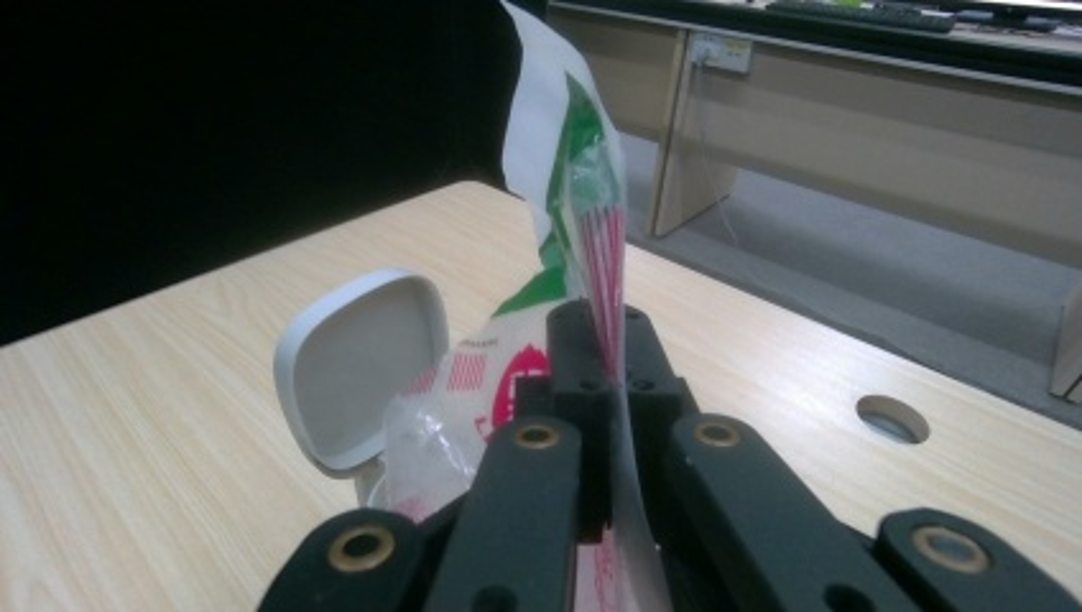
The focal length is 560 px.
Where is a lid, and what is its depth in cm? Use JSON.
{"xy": [363, 342], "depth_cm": 21.4}
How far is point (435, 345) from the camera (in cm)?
25.7
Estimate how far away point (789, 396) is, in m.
0.426
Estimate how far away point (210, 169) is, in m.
0.926
